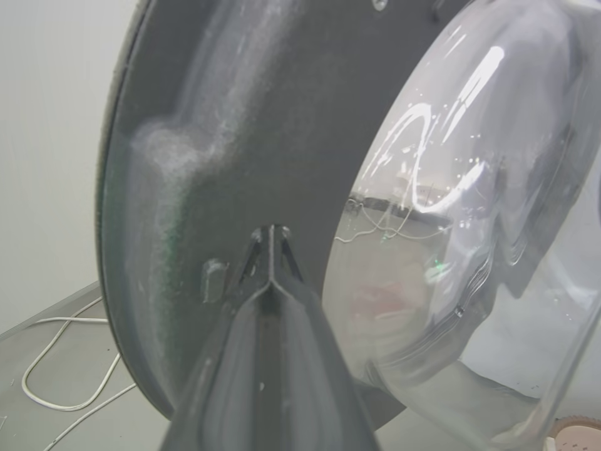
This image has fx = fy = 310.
Estimate the camera's range to the spot at pixel (52,424). A rough figure will do. Tell me briefly.
=> In camera coordinates, the spot at pixel (52,424) has a depth of 57 centimetres.
Estimate the camera's range to the spot at pixel (94,338). A rough figure will do. Tell me briefly.
=> In camera coordinates, the spot at pixel (94,338) has a depth of 73 centimetres.
Estimate the camera's range to the spot at pixel (99,433). A rough figure will do. Tell me briefly.
=> In camera coordinates, the spot at pixel (99,433) has a depth of 56 centimetres.
Estimate the camera's range to the spot at pixel (72,414). A rough figure will do. Tell me briefly.
=> In camera coordinates, the spot at pixel (72,414) has a depth of 59 centimetres.
Estimate the camera's range to the spot at pixel (87,428). A rough figure will do. Tell me briefly.
=> In camera coordinates, the spot at pixel (87,428) has a depth of 57 centimetres.
Estimate the camera's range to the spot at pixel (127,404). A rough figure will do. Tell me briefly.
=> In camera coordinates, the spot at pixel (127,404) has a depth of 61 centimetres.
Guess how far the spot at pixel (61,411) is from the lens. A rough figure will do. Tell me briefly.
=> The distance between the lens and the spot at pixel (61,411) is 59 centimetres.
